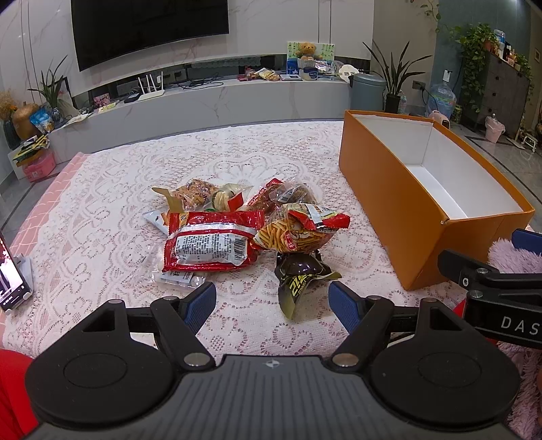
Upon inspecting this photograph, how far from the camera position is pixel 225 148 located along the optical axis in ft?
1.759

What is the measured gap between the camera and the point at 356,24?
4.760ft

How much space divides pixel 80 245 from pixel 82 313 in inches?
5.41

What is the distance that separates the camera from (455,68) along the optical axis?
167.1 centimetres

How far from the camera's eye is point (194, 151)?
0.533 m

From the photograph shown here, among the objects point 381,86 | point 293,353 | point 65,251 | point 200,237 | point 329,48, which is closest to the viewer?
point 293,353

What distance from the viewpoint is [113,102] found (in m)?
1.519

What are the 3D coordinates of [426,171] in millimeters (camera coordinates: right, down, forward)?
(332, -119, 462)

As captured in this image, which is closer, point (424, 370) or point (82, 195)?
point (424, 370)

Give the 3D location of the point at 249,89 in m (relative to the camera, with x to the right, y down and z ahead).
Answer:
(-0.158, -0.939, 1.546)

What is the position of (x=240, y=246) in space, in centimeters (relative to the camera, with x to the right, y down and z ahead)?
(-3.6, 2.2, 28.2)

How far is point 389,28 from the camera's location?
146.3 centimetres

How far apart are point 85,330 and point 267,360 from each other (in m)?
0.063

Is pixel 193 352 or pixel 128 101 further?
pixel 128 101

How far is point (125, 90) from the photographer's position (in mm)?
1530

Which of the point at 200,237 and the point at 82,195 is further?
the point at 82,195

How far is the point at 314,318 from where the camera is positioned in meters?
0.249

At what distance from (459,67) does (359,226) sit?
108.32 inches

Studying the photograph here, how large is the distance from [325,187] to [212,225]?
21.5 centimetres

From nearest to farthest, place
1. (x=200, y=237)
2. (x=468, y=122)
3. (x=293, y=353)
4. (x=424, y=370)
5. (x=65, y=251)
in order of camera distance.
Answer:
(x=424, y=370), (x=293, y=353), (x=200, y=237), (x=65, y=251), (x=468, y=122)

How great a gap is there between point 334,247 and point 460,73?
110.90 inches

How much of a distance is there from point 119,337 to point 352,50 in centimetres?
225.2

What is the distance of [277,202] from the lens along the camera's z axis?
336 millimetres
